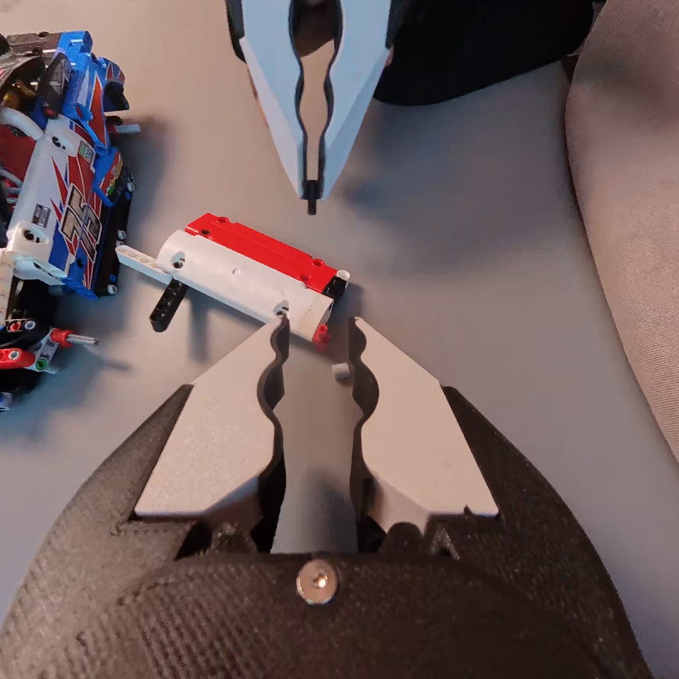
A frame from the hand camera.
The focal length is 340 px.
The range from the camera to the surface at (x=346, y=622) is 45 mm.
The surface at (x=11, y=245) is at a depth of 151 mm.
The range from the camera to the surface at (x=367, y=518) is 148 mm.
